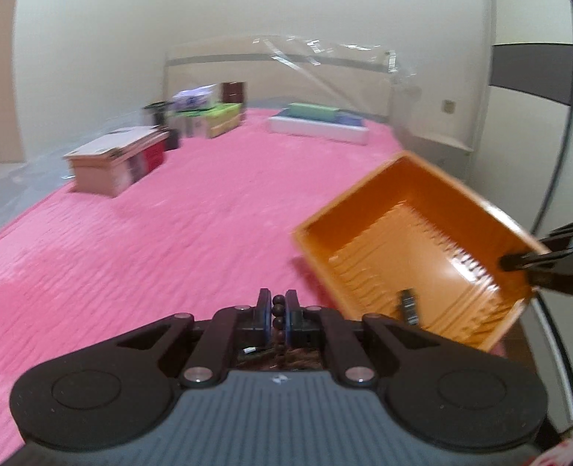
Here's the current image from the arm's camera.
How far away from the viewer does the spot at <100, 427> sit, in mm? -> 35 millimetres
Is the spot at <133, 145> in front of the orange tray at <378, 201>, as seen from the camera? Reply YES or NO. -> NO
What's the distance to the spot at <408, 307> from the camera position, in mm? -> 265 millimetres
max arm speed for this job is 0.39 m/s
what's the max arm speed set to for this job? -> the max arm speed is 0.39 m/s.
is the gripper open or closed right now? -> looks closed
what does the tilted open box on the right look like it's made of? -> wood or bamboo
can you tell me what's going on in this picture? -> a black gripper is over a table with a bright pink surface, with a tilted wooden-looking box on the right, another dark gripper at the right edge, and some boxes and other items toward the back.
